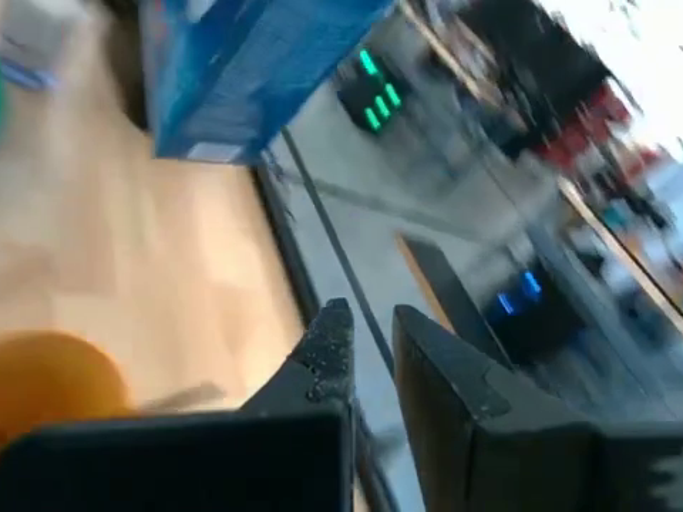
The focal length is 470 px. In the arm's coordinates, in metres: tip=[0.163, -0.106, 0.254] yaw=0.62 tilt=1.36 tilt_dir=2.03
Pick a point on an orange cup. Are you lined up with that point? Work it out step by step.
Orange cup: at (17, 391)
Spot straight below the gripper: below the picture
Gap right in the picture ≈ -0.067 m
Gap up in the picture ≈ 0.075 m
Picture right, in the arm's axes = (cos(yaw), sin(yaw)) = (cos(0.62), sin(0.62)) = (0.814, 0.581)
Picture up, in the arm's axes = (-sin(yaw), cos(yaw)) = (-0.581, 0.814)
Move = gap right × picture right + gap up × picture up = -0.067 × (0.814, 0.581) + 0.075 × (-0.581, 0.814) = (-0.098, 0.022) m
New position = tip + move = (0.163, -0.106) + (-0.098, 0.022) = (0.065, -0.084) m
Distance to move = √((-0.098)² + 0.022²) = 0.100 m
Lined up (within 0.02 m)? 0.100 ≥ 0.02, so no
